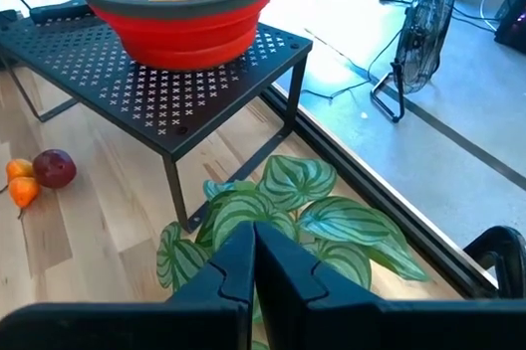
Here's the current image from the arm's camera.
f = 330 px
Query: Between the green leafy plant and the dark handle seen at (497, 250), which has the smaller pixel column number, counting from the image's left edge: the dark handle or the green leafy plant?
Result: the green leafy plant
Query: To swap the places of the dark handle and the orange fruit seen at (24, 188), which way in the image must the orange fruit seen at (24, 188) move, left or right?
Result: right
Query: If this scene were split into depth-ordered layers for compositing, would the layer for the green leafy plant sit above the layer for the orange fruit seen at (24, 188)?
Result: yes
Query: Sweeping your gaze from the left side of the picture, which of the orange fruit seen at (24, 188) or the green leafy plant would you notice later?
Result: the green leafy plant
